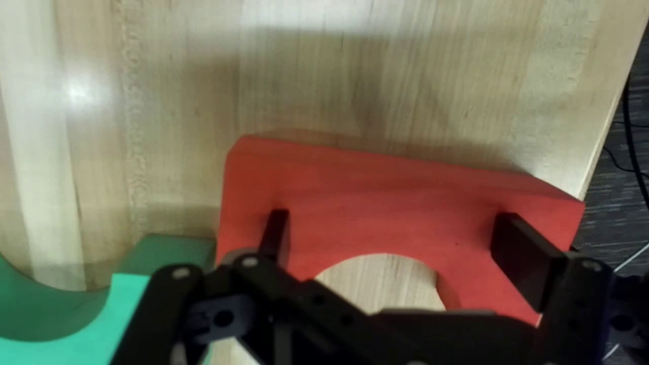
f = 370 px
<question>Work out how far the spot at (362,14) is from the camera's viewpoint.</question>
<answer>~0.161 metres</answer>
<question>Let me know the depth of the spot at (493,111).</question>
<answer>~0.177 metres</answer>
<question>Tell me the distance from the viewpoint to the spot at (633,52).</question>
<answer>~0.171 metres</answer>
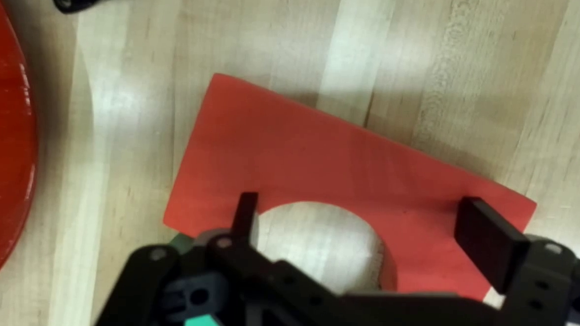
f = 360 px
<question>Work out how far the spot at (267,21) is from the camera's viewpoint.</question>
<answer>~0.186 metres</answer>
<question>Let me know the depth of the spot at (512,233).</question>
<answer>~0.125 metres</answer>
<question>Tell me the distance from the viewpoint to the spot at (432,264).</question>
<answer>~0.170 metres</answer>
